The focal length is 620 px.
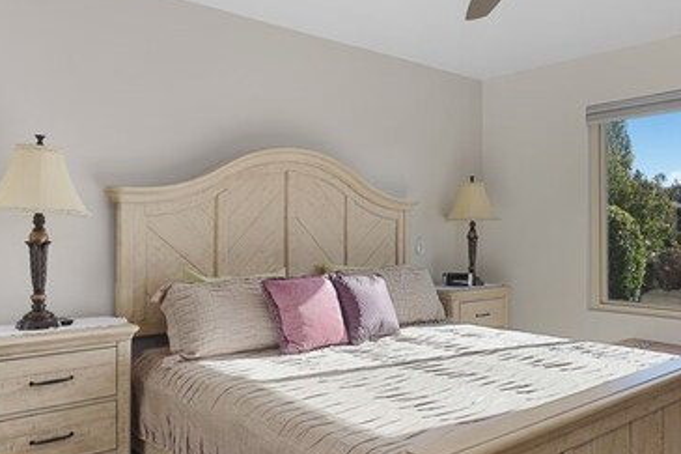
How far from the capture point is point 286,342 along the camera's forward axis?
3.04 m

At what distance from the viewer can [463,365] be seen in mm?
2751

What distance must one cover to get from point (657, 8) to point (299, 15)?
7.05 feet

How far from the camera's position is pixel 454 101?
505 centimetres

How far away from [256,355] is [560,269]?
106 inches

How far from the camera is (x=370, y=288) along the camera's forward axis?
3429 mm

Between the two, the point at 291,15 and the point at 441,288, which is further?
the point at 441,288

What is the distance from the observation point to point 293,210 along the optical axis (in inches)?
154

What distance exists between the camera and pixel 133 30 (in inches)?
135

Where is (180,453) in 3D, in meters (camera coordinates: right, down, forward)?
(-0.66, 0.94, 2.67)

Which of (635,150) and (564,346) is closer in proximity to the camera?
(564,346)

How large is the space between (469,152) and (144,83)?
2.77 m

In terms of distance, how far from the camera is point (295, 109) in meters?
4.08

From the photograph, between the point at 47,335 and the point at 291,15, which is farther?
the point at 291,15

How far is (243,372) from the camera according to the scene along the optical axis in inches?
104

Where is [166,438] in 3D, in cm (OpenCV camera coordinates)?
(-74, 91, 278)

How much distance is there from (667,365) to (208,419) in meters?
1.80

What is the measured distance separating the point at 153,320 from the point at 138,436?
1.96 feet

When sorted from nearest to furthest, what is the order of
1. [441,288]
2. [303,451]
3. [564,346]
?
[303,451] < [564,346] < [441,288]

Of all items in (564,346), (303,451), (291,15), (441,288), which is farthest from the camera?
(441,288)

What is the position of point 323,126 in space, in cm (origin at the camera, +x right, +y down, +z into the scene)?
(-11, -70, 424)

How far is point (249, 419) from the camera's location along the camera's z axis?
2.23m

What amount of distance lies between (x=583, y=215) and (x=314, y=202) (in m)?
2.05
